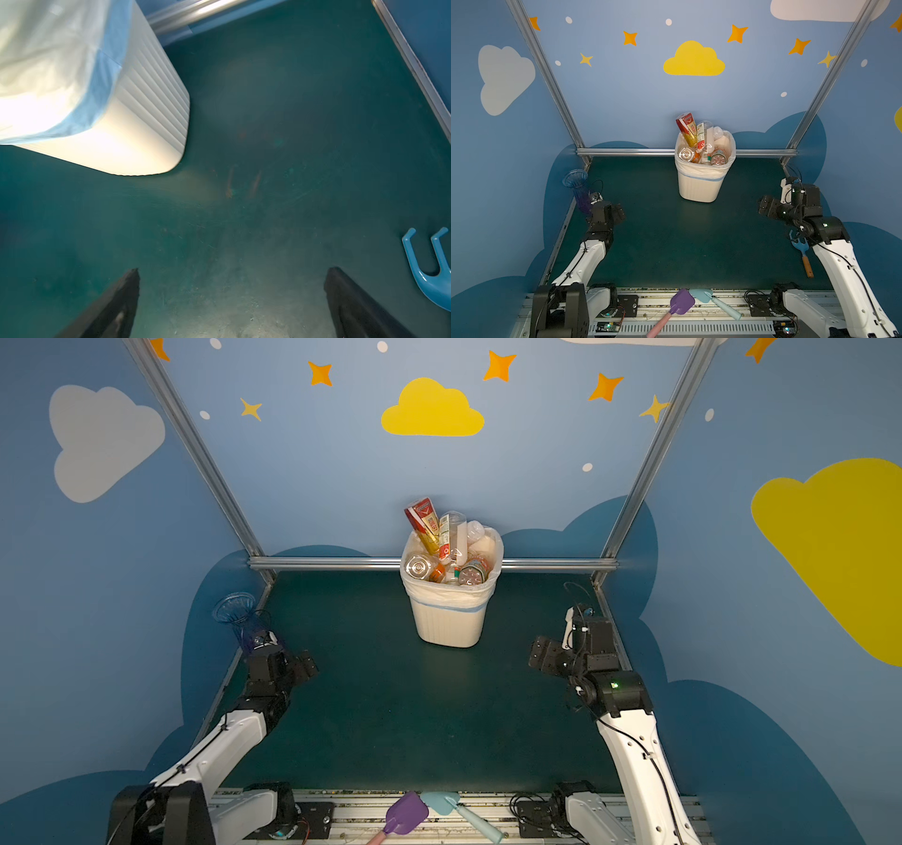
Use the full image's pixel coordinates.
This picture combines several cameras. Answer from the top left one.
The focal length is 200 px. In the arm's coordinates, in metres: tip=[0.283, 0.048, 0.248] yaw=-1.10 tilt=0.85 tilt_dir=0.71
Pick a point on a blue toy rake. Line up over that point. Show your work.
Blue toy rake: at (449, 279)
Where the gripper would land: (268, 254)
Offset right in the picture ≈ 0.215 m
Offset up in the picture ≈ -0.025 m
Picture right, in the arm's axes = (cos(yaw), sin(yaw)) = (cos(-1.10), sin(-1.10)) = (0.454, -0.891)
Picture up, in the arm's axes = (-sin(yaw), cos(yaw)) = (0.891, 0.454)
Move = offset right · picture right + offset up · picture up = 0.215 · (0.454, -0.891) + (-0.025) · (0.891, 0.454) = (0.075, -0.203) m
Target = tip + move = (0.283, 0.048) + (0.075, -0.203) = (0.358, -0.155) m
Length of the move = √(0.075² + (-0.203)²) = 0.216 m
Already lined up (within 0.02 m)? 0.216 ≥ 0.02, so no
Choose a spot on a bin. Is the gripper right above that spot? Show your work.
Bin: at (142, 124)
Where the gripper would land: (268, 254)
Offset right in the picture ≈ -0.149 m
Offset up in the picture ≈ 0.163 m
Picture right, in the arm's axes = (cos(yaw), sin(yaw)) = (cos(-1.10), sin(-1.10)) = (0.454, -0.891)
Picture up, in the arm's axes = (-sin(yaw), cos(yaw)) = (0.891, 0.454)
Move = offset right · picture right + offset up · picture up = -0.149 · (0.454, -0.891) + 0.163 · (0.891, 0.454) = (0.078, 0.207) m
Target = tip + move = (0.283, 0.048) + (0.078, 0.207) = (0.361, 0.255) m
Length of the move = √(0.078² + 0.207²) = 0.221 m
Lined up (within 0.02 m)? 0.221 ≥ 0.02, so no
